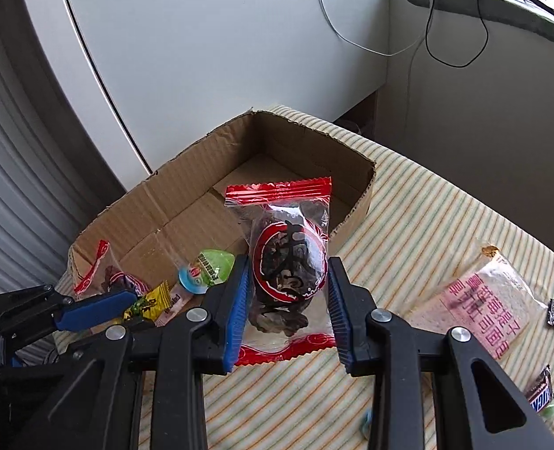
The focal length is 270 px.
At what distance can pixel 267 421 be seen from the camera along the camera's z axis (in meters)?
0.17

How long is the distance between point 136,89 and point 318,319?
11.50 inches

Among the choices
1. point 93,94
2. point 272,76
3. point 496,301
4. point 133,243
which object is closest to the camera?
point 496,301

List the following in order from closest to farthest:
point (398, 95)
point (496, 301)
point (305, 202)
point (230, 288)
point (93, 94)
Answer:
point (230, 288), point (305, 202), point (496, 301), point (93, 94), point (398, 95)

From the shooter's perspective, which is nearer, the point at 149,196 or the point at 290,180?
the point at 149,196

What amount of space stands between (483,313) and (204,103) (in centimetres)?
37.9

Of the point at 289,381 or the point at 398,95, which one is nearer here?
the point at 289,381

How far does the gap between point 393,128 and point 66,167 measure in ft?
2.62

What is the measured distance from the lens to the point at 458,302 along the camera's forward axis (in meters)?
0.16

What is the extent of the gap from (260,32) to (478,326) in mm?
417

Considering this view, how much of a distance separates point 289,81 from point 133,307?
402mm

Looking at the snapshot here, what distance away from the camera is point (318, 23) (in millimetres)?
362

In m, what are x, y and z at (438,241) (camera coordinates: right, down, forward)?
(0.156, 0.020, 0.231)

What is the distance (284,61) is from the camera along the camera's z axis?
14.65 inches

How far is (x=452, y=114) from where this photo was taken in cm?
52.1

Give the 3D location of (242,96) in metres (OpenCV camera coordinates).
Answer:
(-0.052, -0.186, 0.362)

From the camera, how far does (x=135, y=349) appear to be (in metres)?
0.07

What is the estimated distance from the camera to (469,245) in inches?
8.69

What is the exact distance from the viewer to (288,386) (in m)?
0.18

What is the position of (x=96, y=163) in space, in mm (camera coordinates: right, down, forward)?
(-303, -94, 374)

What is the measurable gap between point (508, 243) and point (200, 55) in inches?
16.40

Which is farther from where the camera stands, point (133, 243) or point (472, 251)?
point (133, 243)

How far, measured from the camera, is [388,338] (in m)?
0.07
